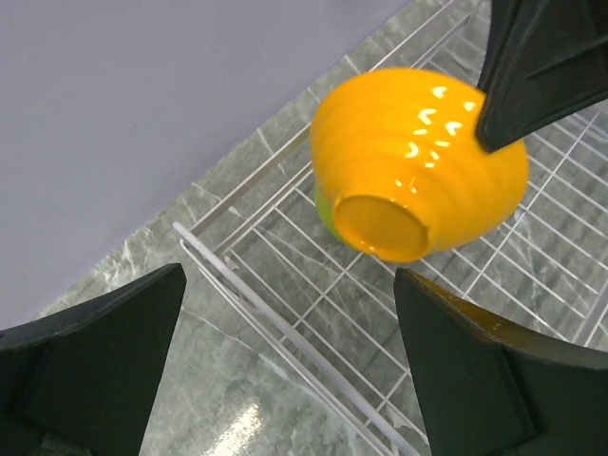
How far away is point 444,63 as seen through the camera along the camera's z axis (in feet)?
1.489

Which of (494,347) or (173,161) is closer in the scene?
(494,347)

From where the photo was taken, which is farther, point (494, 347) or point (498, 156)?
point (498, 156)

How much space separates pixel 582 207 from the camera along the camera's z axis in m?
0.386

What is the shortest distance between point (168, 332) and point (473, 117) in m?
0.155

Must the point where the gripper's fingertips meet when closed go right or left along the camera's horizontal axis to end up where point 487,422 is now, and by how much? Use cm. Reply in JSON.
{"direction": "right", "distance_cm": 4.4}

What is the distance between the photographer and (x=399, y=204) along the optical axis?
0.174m

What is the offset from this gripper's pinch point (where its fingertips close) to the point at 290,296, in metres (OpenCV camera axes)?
(-0.005, 0.043, 0.189)

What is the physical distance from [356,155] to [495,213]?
0.252 feet

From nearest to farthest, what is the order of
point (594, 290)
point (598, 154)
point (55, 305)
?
point (55, 305), point (594, 290), point (598, 154)

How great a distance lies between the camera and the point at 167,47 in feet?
0.843

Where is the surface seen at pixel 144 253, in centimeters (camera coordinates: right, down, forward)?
(-14.8, 2.1, 34.7)

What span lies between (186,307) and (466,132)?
0.267 m

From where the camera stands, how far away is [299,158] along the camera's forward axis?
15.46 inches

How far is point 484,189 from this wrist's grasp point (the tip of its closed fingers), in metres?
0.103

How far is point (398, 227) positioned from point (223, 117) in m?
0.233

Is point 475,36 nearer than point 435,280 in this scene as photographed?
No

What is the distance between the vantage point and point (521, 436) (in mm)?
67

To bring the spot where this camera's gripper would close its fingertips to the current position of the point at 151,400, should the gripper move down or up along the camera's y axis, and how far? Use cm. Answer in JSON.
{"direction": "down", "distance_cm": 3.7}

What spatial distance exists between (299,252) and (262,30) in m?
0.198

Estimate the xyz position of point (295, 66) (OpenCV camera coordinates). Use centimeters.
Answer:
(-0.7, -17.2, 39.0)

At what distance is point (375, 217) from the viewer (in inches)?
7.54

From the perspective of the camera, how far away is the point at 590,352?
0.067 meters

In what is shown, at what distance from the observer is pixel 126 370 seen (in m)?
0.102

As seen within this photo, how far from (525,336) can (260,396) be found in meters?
0.267

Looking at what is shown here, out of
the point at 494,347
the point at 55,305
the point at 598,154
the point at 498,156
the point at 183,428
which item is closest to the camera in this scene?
the point at 494,347

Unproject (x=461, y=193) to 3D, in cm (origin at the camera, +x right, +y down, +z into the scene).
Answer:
(7.4, -1.7, 17.3)
